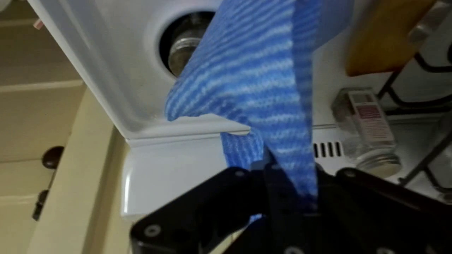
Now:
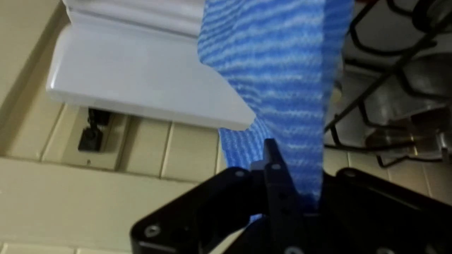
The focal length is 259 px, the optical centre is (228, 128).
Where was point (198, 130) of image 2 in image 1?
hidden
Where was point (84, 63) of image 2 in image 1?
[150, 184]
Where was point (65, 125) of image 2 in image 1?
hidden
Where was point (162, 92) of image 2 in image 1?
hidden
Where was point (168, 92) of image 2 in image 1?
hidden
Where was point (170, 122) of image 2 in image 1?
hidden
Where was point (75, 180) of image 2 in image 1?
out of view
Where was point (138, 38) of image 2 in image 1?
[189, 148]
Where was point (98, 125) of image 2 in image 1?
hidden
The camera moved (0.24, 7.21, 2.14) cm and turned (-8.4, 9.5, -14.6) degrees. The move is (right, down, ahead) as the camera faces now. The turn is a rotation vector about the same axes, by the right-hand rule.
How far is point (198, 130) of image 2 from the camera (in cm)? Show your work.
Same point in image 1: hidden, so can't triangulate
Estimated depth: about 42.8 cm
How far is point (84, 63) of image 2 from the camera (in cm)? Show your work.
Same point in image 1: (150, 184)
Lens distortion: small
With the camera's turn undone = (150, 184) rotated by (8.4, -9.5, 14.6) degrees = (95, 120)
Parallax in y = 120 - 63 = 57 px
Pixels from centre = 120 - 128 = -8 px
Depth = (focal length * move down - pixels from centre * move ahead) / parallax = (259 * 7.21 - (-8) * 2.14) / 57 = (1867.39 - (-17.12)) / 57 = 1884.51 / 57 = 33.1 cm
